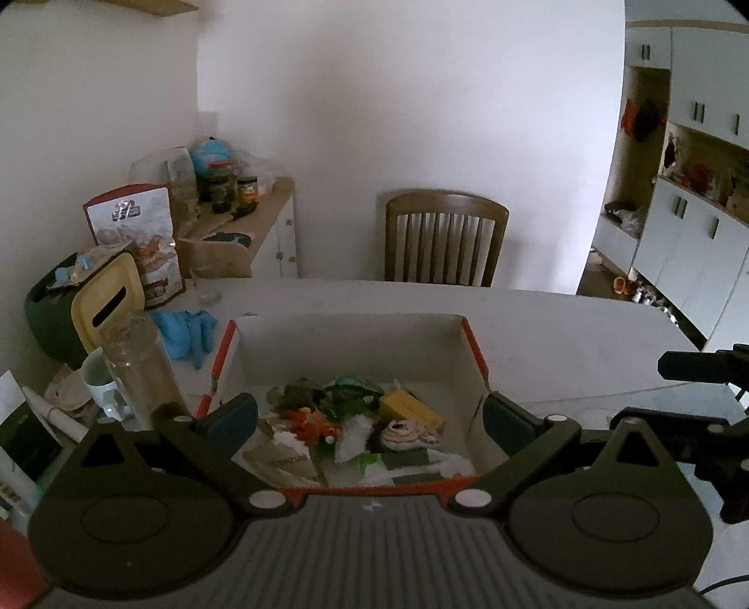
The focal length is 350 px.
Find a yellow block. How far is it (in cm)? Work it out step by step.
Pixel: (409, 405)
Edge pixels: (379, 400), (445, 419)
Size in pixels = √((445 - 379)² + (419 - 400)²) = 69 px
Physical size ≈ 7.3 cm
Distance = focal length × physical size / size in pixels = 350 × 7.3 / 69 = 37.0 cm
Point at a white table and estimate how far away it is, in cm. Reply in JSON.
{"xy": [584, 328], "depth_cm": 57.1}
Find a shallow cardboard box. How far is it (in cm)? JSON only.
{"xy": [473, 349], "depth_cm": 36.1}
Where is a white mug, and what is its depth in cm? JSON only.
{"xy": [106, 389], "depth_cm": 30.9}
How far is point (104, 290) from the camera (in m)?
0.410
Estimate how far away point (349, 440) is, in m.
0.344
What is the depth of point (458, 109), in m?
1.023
